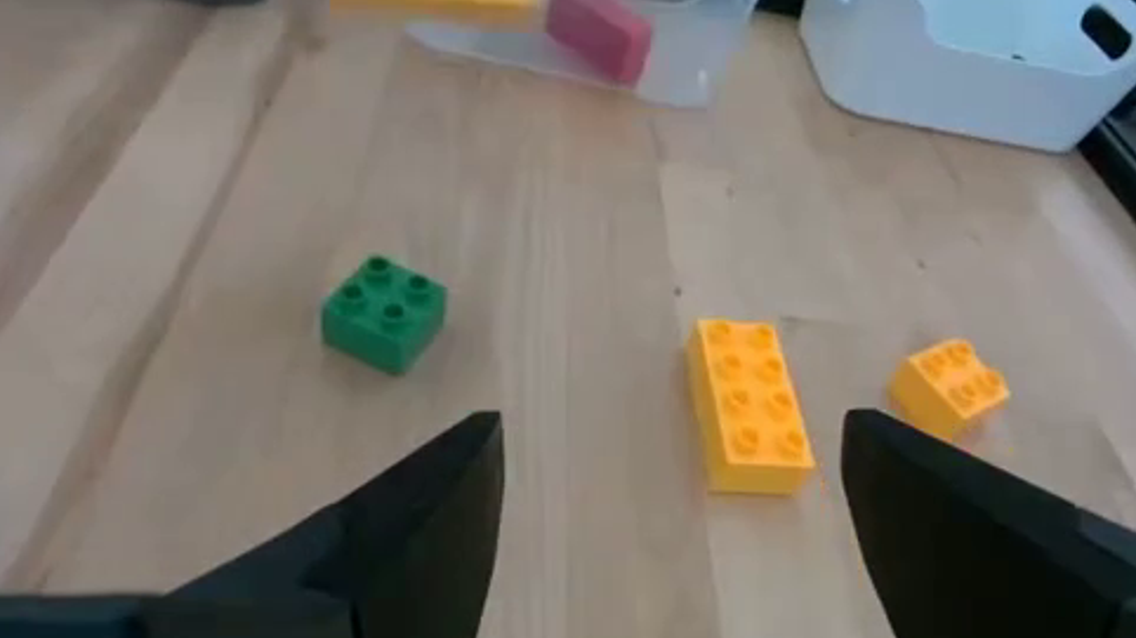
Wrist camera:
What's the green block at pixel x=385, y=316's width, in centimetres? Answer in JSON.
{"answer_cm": 3.4}
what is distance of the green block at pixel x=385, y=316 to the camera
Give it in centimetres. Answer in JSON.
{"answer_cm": 24.6}
